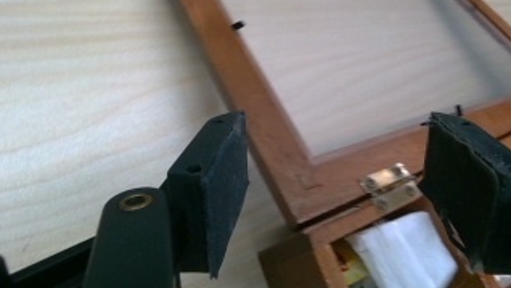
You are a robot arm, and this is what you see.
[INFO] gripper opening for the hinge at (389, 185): 1.6 centimetres.
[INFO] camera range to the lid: 24.7 centimetres.
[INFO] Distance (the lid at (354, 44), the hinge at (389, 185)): 13.6 centimetres.
